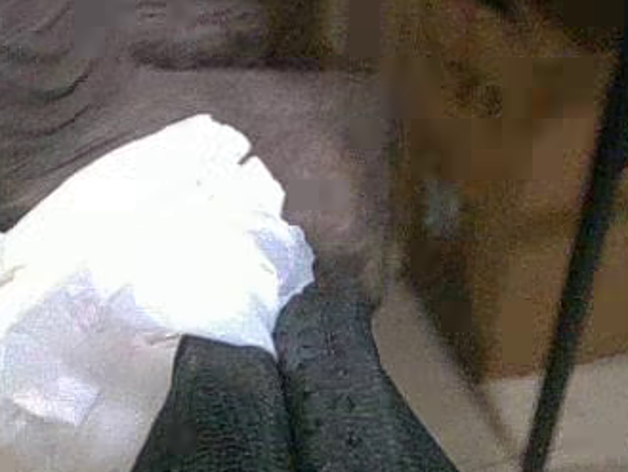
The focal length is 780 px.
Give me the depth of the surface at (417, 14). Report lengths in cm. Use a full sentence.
Measured from the camera, the surface at (417, 14) is 112.6 centimeters away.
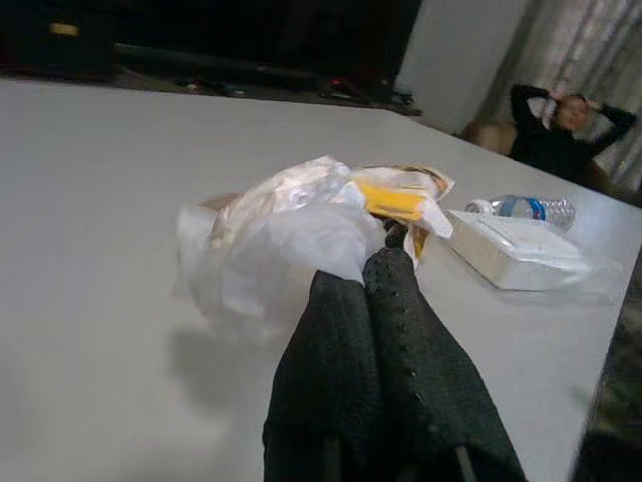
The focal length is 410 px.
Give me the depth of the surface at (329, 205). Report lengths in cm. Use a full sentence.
Measured from the camera, the surface at (329, 205) is 10.8 centimeters away.
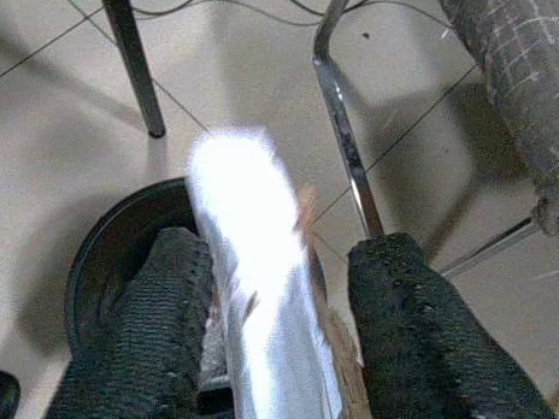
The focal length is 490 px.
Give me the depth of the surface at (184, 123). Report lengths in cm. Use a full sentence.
Measured from the camera, the surface at (184, 123) is 74.7 centimeters away.
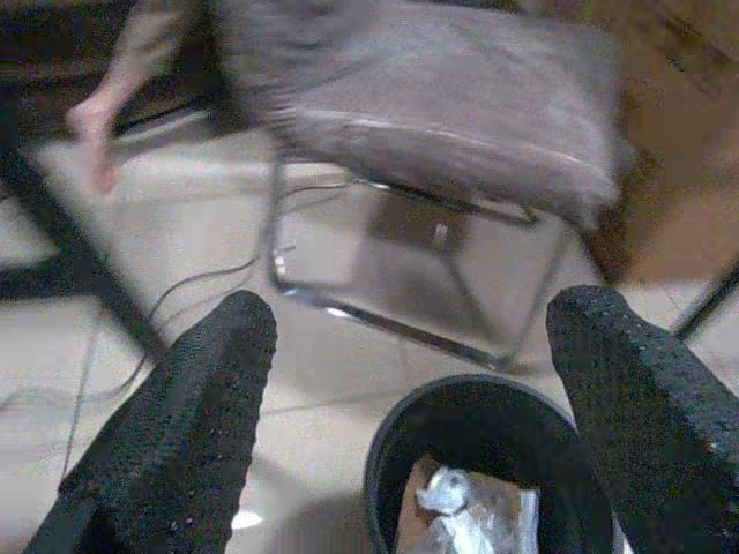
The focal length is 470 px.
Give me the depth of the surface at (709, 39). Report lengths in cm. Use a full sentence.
Measured from the camera, the surface at (709, 39) is 64.0 centimeters away.
